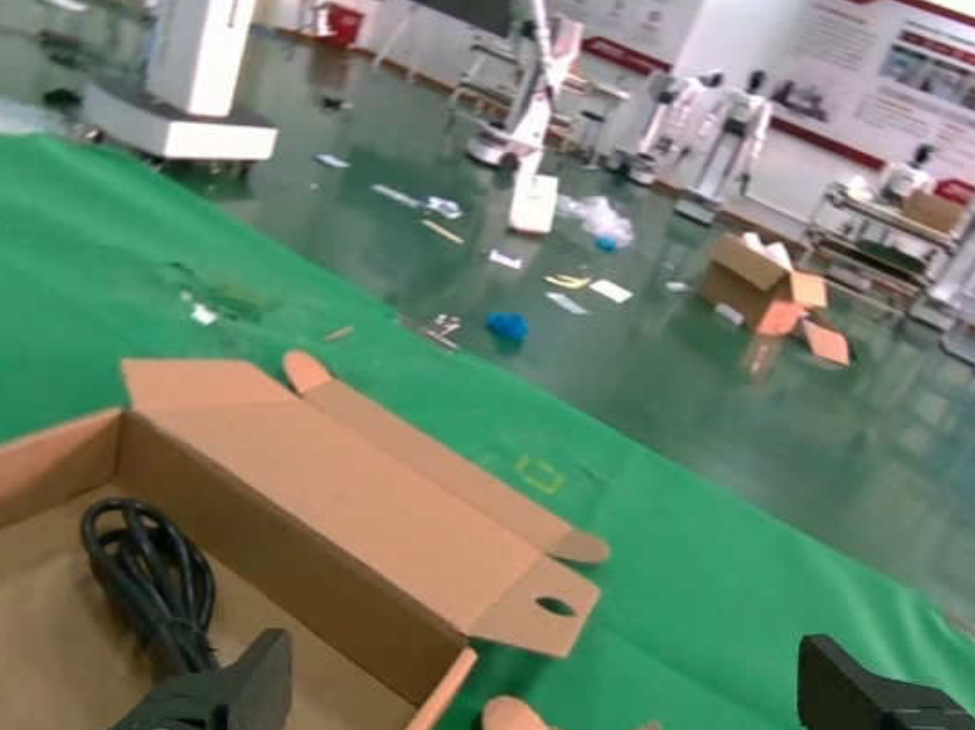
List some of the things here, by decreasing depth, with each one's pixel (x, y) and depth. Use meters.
metal utility cart: [472, 86], 6.449 m
metal utility cart: [879, 280], 5.795 m
clear plastic bag: [596, 215], 5.133 m
open cardboard box: [770, 298], 3.959 m
coiled black cable: [153, 576], 0.354 m

